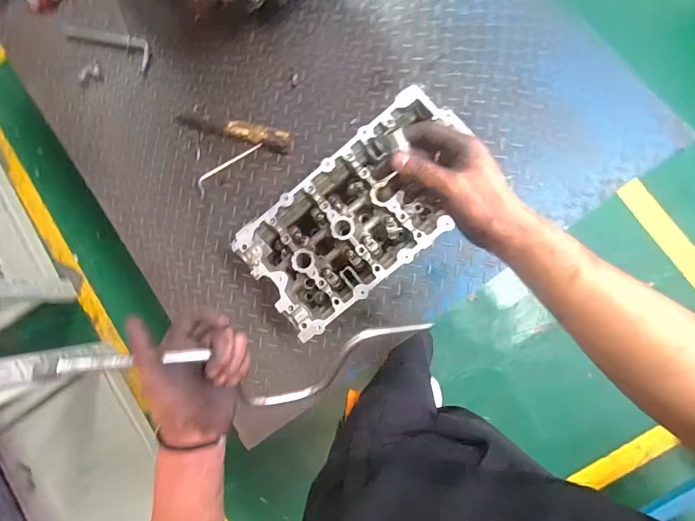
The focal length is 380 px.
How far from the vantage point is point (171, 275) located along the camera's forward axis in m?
0.850

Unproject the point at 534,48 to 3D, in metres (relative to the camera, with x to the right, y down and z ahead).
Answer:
(0.377, -0.429, 0.815)

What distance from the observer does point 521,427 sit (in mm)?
1382

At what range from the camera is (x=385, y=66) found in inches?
33.64

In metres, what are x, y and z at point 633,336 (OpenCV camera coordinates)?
(0.241, 0.065, 0.335)

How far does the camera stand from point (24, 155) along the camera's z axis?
1.731 metres

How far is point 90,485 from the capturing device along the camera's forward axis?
1610 mm

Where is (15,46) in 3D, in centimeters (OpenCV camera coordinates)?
(-86.6, -55.4, 96.0)

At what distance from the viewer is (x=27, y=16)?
3.140ft

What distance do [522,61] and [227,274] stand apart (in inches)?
29.98

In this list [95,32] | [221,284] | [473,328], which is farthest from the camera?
[473,328]

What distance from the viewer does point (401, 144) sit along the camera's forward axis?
1.228 ft

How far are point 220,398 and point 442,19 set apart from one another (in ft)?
2.857

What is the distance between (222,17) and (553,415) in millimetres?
1553

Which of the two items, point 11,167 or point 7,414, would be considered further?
point 11,167

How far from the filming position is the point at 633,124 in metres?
0.752

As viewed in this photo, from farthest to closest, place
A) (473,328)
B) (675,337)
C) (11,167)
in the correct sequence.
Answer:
(11,167) → (473,328) → (675,337)

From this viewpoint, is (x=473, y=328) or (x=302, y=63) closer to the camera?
(x=302, y=63)

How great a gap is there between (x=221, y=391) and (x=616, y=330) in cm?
36.4

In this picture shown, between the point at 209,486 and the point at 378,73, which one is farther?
the point at 378,73

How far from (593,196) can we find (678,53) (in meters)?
1.411

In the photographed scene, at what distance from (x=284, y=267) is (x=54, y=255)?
1.475 meters

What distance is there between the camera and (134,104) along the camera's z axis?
915 millimetres
